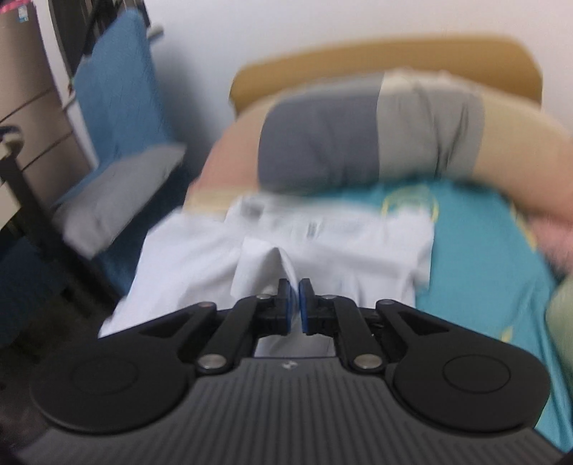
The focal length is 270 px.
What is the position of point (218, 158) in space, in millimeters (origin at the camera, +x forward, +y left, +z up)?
(416, 119, 106)

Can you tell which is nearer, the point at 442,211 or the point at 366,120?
the point at 442,211

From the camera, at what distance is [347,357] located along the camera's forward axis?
0.06 metres

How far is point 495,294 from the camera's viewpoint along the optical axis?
0.598 feet

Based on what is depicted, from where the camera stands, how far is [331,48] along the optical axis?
572mm

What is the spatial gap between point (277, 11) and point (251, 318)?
0.81m

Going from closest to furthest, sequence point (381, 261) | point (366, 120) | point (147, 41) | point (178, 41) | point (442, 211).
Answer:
1. point (381, 261)
2. point (442, 211)
3. point (366, 120)
4. point (147, 41)
5. point (178, 41)

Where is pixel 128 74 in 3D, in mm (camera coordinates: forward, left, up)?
(626, 510, 466)

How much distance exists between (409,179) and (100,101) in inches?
46.29

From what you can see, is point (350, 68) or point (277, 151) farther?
point (350, 68)

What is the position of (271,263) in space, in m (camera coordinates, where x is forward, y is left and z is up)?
(0.146, 0.011, -0.022)

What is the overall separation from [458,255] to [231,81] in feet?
2.69

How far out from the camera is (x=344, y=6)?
20.89 inches

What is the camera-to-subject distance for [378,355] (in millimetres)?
60

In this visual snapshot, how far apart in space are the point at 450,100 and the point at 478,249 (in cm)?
20.4

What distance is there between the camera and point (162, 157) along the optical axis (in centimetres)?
67.2

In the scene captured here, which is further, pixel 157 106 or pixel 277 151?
pixel 157 106

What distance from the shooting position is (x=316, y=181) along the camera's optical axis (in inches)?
13.81

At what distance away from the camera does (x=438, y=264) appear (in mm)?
229

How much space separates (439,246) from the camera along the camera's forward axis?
245mm

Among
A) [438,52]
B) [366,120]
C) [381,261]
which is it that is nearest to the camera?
[381,261]

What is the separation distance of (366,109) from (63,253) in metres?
0.72

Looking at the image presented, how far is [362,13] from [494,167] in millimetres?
560
